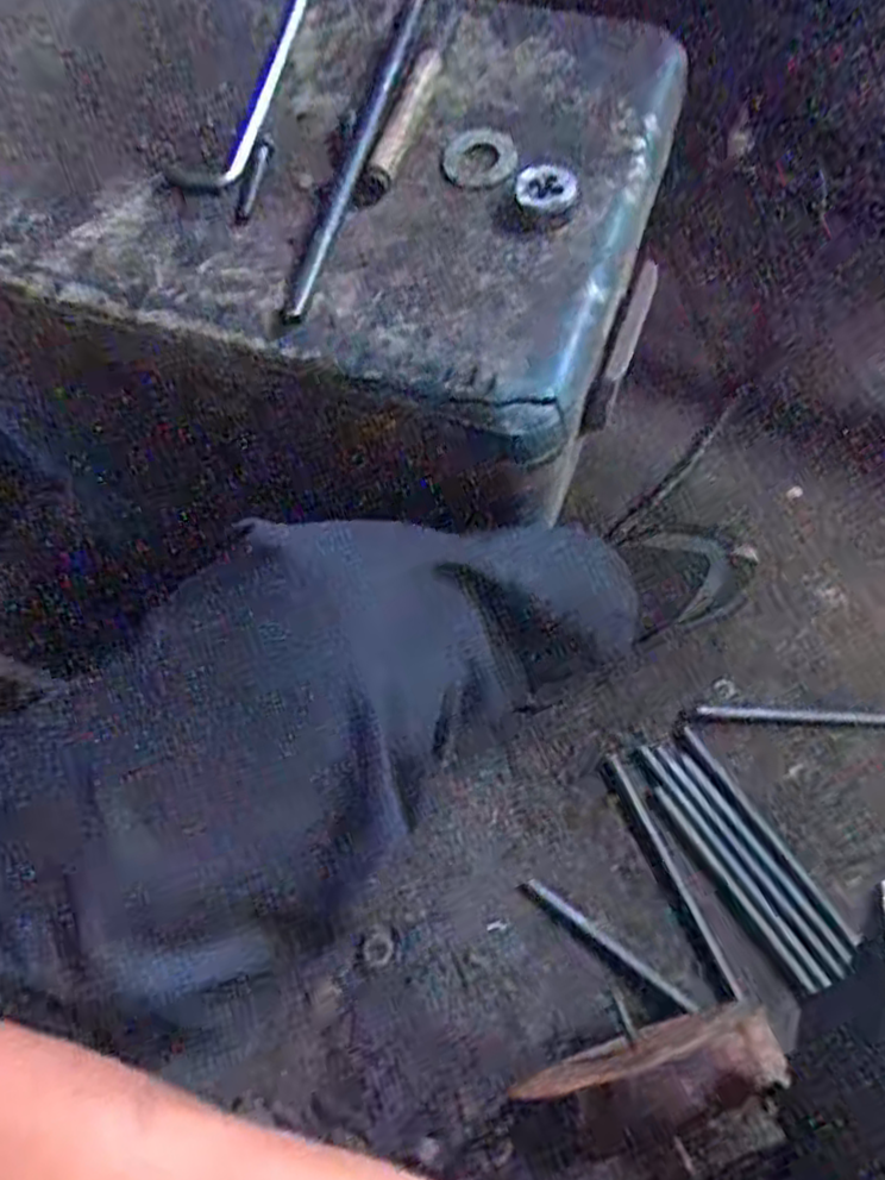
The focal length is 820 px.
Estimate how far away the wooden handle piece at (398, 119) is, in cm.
47.7
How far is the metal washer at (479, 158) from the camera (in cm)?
47.9
